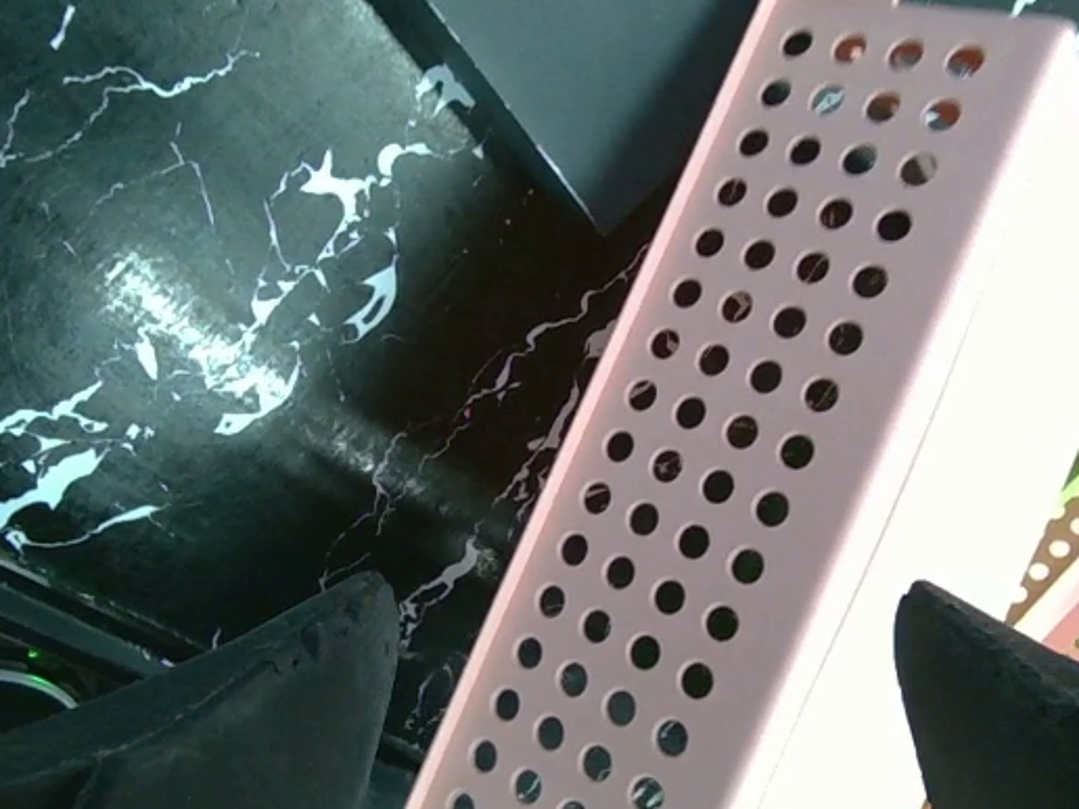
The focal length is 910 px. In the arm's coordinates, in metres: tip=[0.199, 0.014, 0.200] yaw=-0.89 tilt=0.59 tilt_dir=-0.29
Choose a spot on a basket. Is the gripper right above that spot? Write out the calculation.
Basket: pixel (860, 356)
Going straight down, the gripper lands at: (368, 262)
Error right in the picture ≈ 0.083 m
Error up in the picture ≈ 0.006 m, after correcting for the viewing angle (in raw pixels, the point is below the landing spot)
Picture right, in the arm's axes = (cos(yaw), sin(yaw)) = (cos(-0.89), sin(-0.89)) = (0.629, -0.777)
Picture up, in the arm's axes = (-sin(yaw), cos(yaw)) = (0.777, 0.629)
Move = error right · picture right + error up · picture up = 0.083 · (0.629, -0.777) + 0.006 · (0.777, 0.629) = (0.057, -0.061) m
Target = tip + move = (0.199, 0.014) + (0.057, -0.061) = (0.256, -0.047) m
Length of the move = √(0.057² + (-0.061)²) = 0.083 m
Lined up (within 0.02 m)? 0.083 ≥ 0.02, so no
